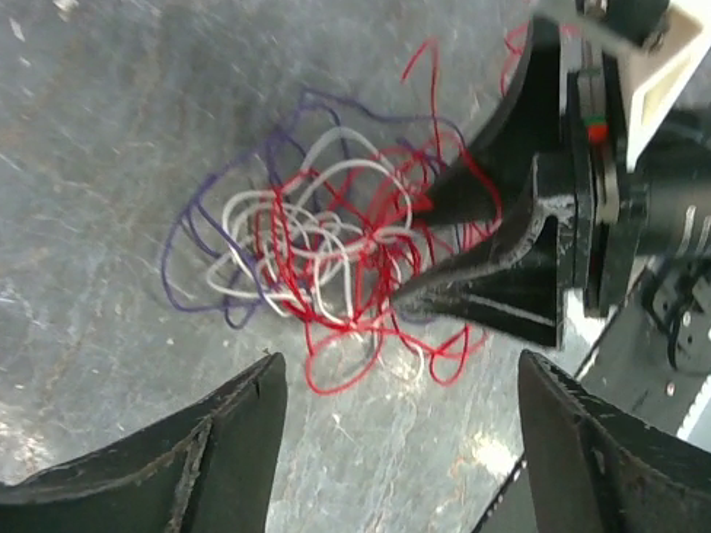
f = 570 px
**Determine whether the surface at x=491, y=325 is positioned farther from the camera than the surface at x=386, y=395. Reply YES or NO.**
NO

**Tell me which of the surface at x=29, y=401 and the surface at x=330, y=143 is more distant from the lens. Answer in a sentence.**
Comparing how far the surface at x=29, y=401 and the surface at x=330, y=143 are from the camera, the farther is the surface at x=330, y=143.

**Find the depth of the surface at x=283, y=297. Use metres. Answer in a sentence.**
The z-distance from the camera to the surface at x=283, y=297 is 0.300 m.

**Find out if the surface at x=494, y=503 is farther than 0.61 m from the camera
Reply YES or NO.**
NO

